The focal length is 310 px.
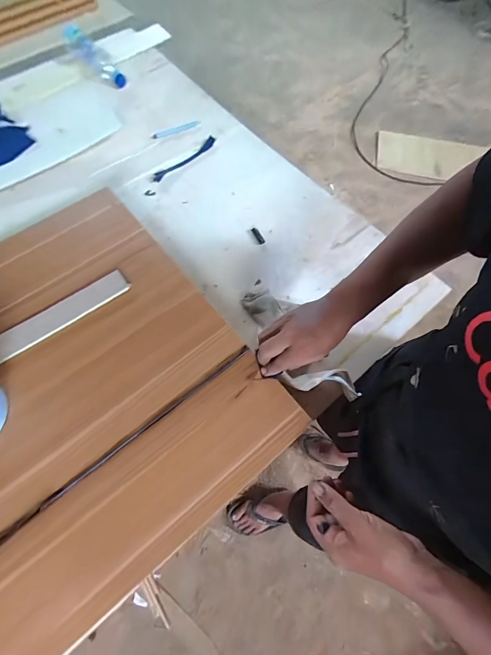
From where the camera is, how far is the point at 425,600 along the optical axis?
11.89 inches

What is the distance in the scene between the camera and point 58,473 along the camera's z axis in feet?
1.455

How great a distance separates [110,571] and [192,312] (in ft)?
1.225

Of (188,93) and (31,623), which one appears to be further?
(188,93)

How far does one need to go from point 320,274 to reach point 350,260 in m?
0.077

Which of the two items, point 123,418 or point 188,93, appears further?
point 188,93

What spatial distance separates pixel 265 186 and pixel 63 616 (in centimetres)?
88.4

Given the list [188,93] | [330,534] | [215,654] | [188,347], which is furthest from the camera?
[215,654]

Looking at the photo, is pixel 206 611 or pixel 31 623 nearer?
pixel 31 623

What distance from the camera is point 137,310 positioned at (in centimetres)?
55.1

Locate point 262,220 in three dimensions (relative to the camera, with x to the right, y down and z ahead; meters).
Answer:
(0.042, -0.260, 0.756)

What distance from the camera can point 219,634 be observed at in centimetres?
115.8

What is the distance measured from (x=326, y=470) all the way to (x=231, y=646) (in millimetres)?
722

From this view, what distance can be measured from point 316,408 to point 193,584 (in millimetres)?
1087

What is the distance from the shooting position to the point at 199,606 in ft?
3.846

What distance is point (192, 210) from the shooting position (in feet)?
2.548

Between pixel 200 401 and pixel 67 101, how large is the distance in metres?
1.082

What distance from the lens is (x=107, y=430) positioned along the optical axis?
0.469 meters

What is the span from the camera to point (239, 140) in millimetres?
857

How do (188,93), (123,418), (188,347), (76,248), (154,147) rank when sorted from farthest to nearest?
(188,93) → (154,147) → (76,248) → (188,347) → (123,418)

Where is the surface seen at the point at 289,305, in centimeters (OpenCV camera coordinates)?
(8.9, -4.5, 63.4)

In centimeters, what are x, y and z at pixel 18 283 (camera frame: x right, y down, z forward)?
(-39.6, -7.6, 54.3)

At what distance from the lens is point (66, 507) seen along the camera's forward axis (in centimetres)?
42.4
